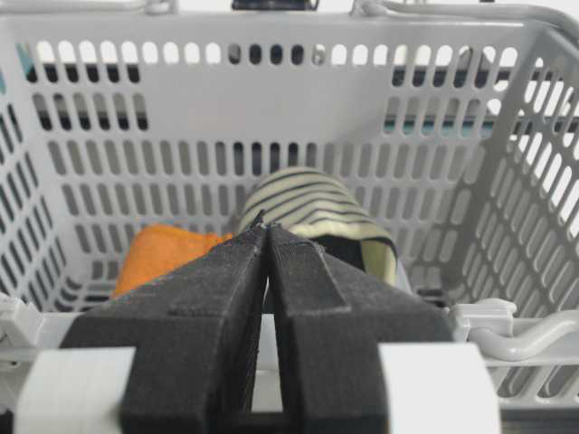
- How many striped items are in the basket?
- One.
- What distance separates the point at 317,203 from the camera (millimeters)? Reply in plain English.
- The scene depth at the point at 317,203 is 433 mm.
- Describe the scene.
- A dark two-fingered gripper with white pads reaches toward a light grey plastic basket with slotted sides. Inside the basket are an orange item that looks like cloth and a striped cream-and-dark item. The far wall of the basket fills much of the view.
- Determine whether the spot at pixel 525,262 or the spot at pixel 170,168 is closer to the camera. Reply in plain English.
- Depth-wise, of the spot at pixel 525,262 and the spot at pixel 170,168, the nearer is the spot at pixel 525,262.
